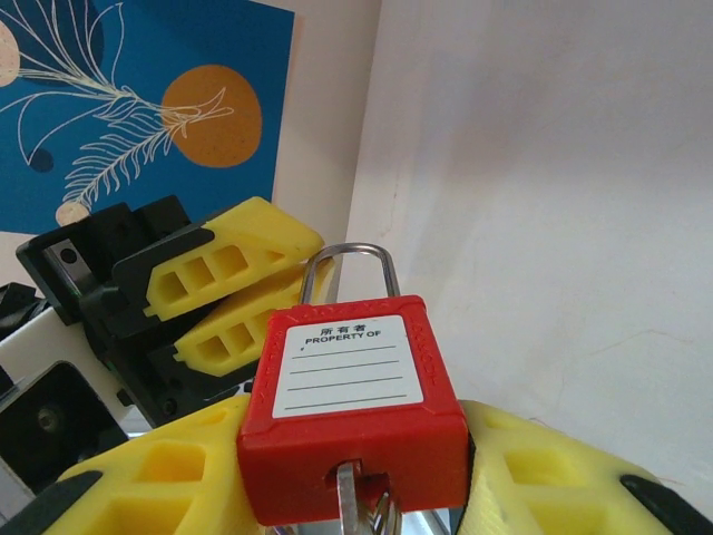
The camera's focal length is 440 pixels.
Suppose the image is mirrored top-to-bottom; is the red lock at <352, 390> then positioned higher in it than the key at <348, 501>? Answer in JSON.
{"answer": "no"}
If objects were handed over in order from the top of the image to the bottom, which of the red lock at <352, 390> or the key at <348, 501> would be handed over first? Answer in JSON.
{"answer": "the red lock"}
